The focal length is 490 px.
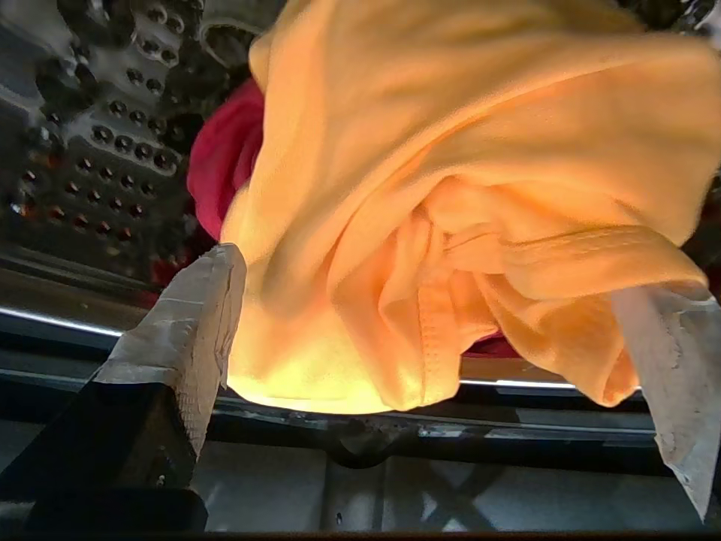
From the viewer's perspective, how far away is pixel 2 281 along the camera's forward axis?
16.6cm

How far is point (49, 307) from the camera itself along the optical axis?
0.17 meters

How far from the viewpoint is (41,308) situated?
0.557 feet

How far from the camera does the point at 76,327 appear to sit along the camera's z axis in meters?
0.17

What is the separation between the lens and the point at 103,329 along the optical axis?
17.9cm
